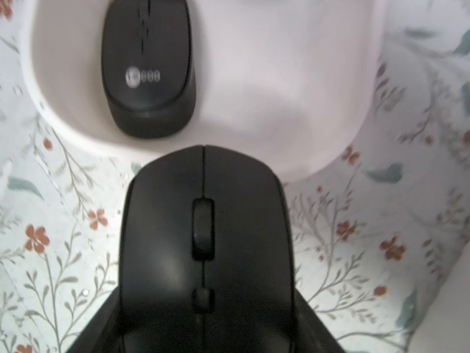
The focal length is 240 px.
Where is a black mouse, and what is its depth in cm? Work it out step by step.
Location: (149, 70)
Edges: (101, 64), (192, 58)
Size in pixels = √((192 − 101)² + (64 − 58)²) = 91 px
Physical size ≈ 5.6 cm
Depth = focal length × physical size ÷ size in pixels = 240 × 5.6 ÷ 91 = 14.8 cm
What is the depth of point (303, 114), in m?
0.18
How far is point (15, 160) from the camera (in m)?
0.17
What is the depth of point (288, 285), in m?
0.08
